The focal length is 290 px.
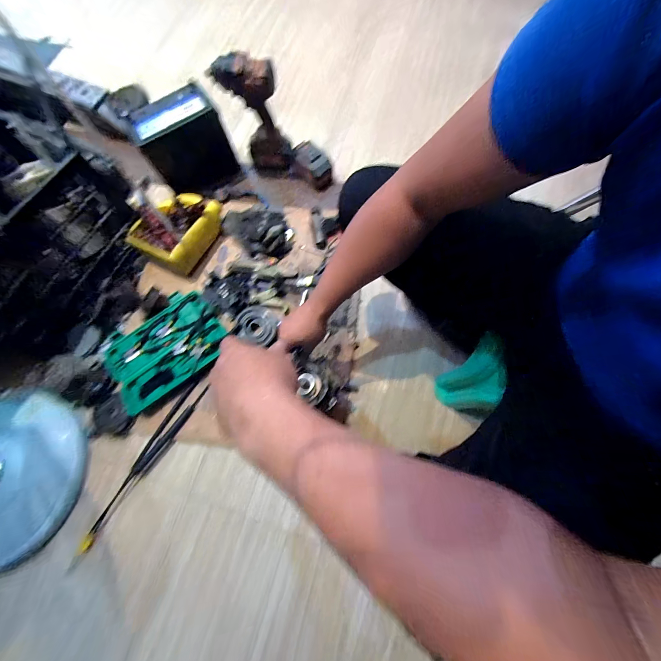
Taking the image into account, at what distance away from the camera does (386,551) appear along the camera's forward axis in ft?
0.541

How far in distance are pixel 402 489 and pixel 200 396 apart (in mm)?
679

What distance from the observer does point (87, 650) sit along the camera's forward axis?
61.2 cm

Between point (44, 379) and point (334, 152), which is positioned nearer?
point (44, 379)

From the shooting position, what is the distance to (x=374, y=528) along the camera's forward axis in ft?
0.555

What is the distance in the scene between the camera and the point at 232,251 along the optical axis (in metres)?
0.841

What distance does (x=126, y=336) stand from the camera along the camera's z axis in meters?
0.764

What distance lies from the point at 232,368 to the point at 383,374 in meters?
0.553

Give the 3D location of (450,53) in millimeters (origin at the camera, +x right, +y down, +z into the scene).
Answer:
(470, -1087, 1136)

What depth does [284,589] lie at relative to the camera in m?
0.657

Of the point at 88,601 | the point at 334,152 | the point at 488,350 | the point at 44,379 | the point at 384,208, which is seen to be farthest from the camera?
the point at 334,152

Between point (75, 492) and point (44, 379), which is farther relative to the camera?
point (44, 379)

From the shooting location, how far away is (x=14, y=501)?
0.671 m

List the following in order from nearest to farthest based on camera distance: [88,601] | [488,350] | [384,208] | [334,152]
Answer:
[384,208] → [488,350] → [88,601] → [334,152]

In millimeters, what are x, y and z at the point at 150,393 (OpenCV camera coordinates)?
(-451, 157, 725)

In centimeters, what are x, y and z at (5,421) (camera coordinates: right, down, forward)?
(-82.0, 23.0, 73.2)

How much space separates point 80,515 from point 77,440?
0.169 meters

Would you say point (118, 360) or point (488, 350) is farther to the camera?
point (118, 360)

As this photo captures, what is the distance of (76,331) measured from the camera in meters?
0.770

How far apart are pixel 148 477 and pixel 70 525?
7.42 inches

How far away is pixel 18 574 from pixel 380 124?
1.627 m

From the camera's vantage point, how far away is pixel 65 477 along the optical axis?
68.2 centimetres

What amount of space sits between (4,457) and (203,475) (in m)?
0.485
